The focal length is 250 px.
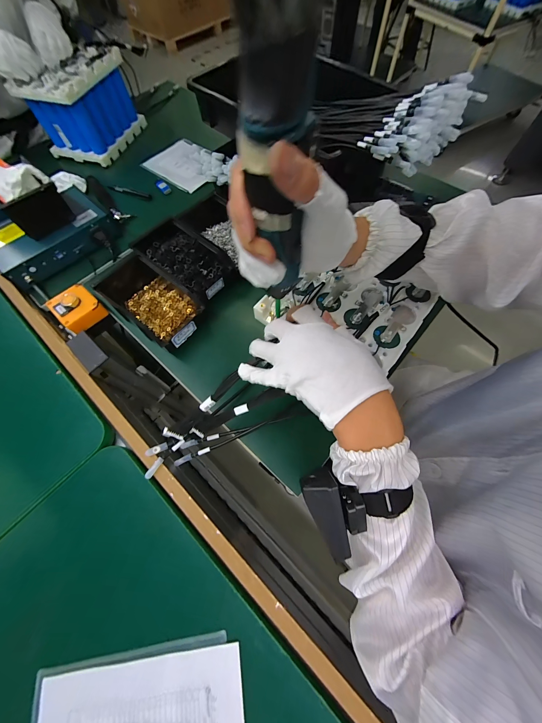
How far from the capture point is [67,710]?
25.8 cm

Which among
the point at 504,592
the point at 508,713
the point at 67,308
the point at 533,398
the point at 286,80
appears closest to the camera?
the point at 286,80

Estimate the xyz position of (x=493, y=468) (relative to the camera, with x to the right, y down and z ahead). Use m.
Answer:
(0.235, 0.113, 0.269)

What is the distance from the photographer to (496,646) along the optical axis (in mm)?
172

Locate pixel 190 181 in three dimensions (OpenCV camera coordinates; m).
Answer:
(-0.211, -0.472, 0.666)

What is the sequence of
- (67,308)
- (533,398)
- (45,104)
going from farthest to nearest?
(45,104) > (67,308) > (533,398)

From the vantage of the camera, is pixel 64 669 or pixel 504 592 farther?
pixel 64 669

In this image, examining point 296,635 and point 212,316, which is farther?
point 212,316

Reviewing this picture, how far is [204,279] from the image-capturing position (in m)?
0.48

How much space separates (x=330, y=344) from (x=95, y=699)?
1.428 ft

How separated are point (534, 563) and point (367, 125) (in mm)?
623

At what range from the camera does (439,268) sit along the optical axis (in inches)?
9.66

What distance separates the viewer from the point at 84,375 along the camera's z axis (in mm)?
418

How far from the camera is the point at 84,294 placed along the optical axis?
19.19 inches

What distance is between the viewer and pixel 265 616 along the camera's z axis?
0.970ft

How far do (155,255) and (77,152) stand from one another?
0.55 metres

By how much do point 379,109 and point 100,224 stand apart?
58.8 cm

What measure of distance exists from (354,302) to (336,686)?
428mm

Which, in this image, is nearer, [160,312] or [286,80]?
[286,80]

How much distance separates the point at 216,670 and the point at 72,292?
60.2cm

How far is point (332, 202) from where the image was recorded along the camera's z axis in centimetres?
16.1

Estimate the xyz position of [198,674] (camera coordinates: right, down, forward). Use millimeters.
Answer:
(-77, 332, 270)

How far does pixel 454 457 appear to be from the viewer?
1.083 ft
